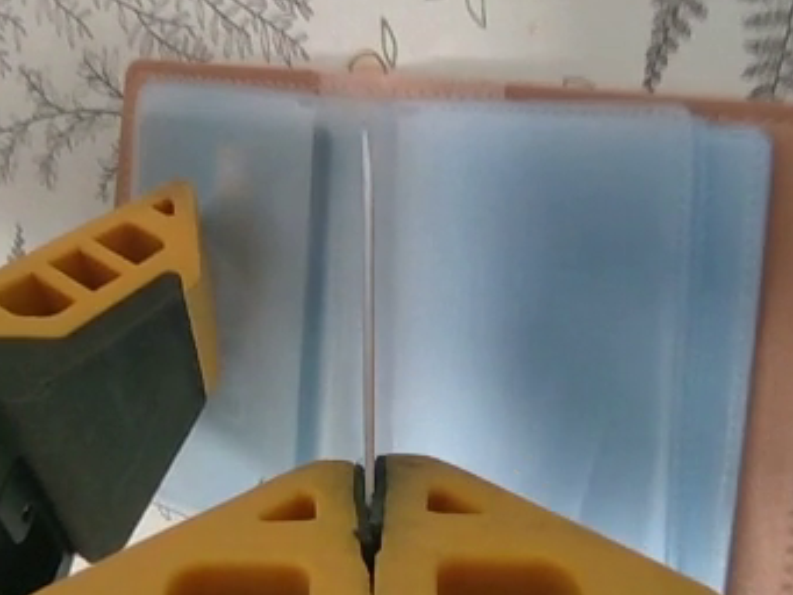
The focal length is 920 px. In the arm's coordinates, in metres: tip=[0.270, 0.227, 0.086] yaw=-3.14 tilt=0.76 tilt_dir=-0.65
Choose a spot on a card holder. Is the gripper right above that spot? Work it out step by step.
Card holder: pixel (568, 252)
Going straight down, the gripper lands at: (636, 372)
Gap right in the picture ≈ -0.012 m
Gap up in the picture ≈ 0.019 m
Picture right, in the arm's axes = (cos(yaw), sin(yaw)) = (cos(-3.14), sin(-3.14)) = (-1.000, -0.002)
Picture up, in the arm's axes = (-sin(yaw), cos(yaw)) = (0.002, -1.000)
Move = gap right × picture right + gap up × picture up = -0.012 × (-1.000, -0.002) + 0.019 × (0.002, -1.000) = (0.012, -0.019) m
Target = tip + move = (0.270, 0.227) + (0.012, -0.019) = (0.282, 0.208) m
Distance to move = √(0.012² + (-0.019)²) = 0.022 m
Lined up (within 0.02 m)? 0.022 ≥ 0.02, so no
